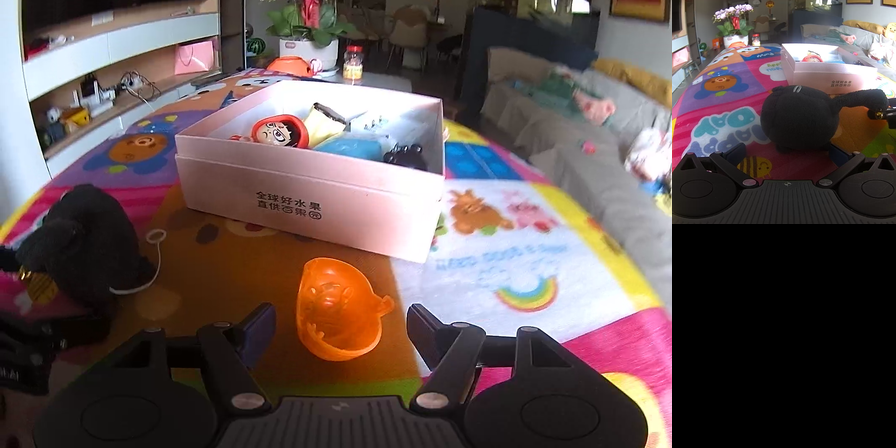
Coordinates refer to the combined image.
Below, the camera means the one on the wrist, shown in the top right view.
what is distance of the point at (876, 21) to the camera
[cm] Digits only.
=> 107.8
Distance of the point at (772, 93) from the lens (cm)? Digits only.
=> 13.1
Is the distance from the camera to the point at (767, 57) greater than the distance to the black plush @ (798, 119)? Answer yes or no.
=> Yes.
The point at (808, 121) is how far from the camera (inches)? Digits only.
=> 4.4
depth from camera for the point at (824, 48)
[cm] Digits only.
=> 36.6
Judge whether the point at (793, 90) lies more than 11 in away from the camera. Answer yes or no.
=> No.
